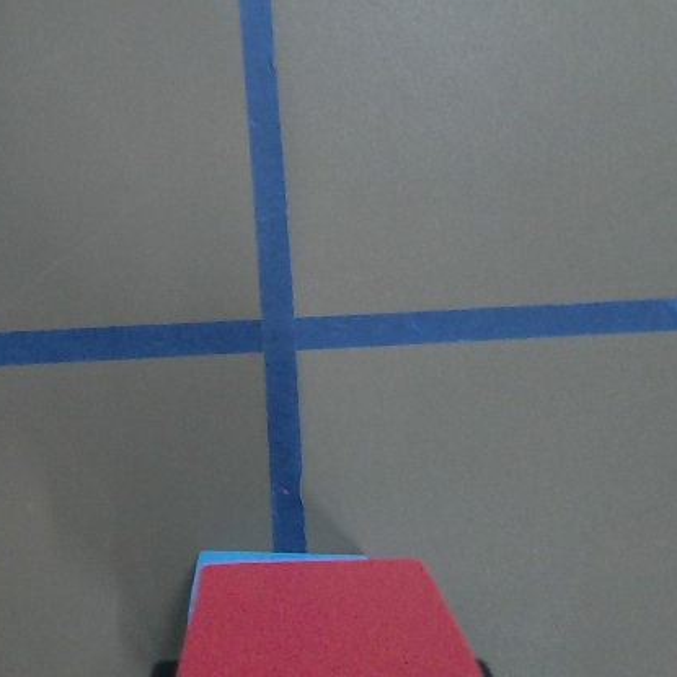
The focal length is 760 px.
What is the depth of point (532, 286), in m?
0.23
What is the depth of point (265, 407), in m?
0.23
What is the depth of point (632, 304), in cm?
23.6
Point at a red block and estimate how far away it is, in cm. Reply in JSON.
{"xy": [358, 619], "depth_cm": 15.2}
